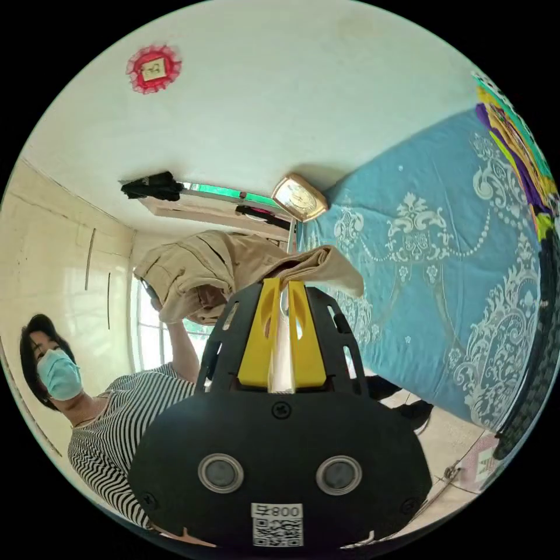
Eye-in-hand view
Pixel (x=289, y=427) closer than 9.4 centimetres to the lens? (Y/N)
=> Y
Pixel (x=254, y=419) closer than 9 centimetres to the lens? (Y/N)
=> Y
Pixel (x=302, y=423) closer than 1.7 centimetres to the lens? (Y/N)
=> N
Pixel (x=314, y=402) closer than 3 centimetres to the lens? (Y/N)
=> N
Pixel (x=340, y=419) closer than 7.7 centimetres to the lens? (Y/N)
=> Y
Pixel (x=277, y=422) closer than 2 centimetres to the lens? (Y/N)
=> N
